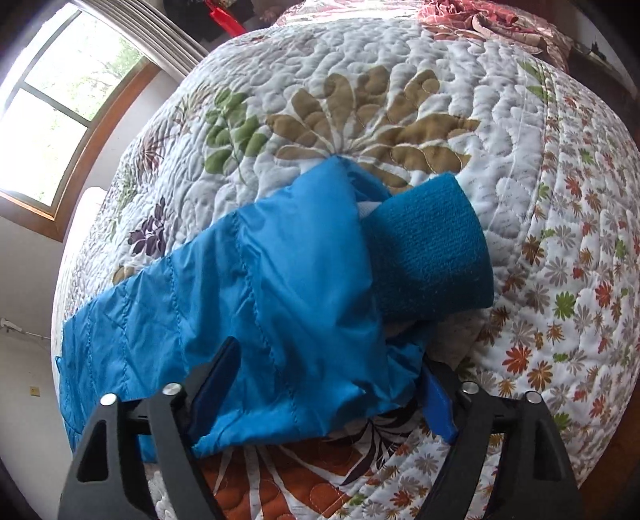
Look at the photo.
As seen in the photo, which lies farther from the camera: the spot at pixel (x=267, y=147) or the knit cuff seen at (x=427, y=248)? The spot at pixel (x=267, y=147).
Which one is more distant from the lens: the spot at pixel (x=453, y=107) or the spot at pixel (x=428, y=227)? The spot at pixel (x=453, y=107).
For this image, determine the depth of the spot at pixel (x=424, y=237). 8.1 cm.
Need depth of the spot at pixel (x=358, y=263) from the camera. 8.2 cm.
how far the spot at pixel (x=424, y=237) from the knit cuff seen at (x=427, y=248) 0.4 cm.
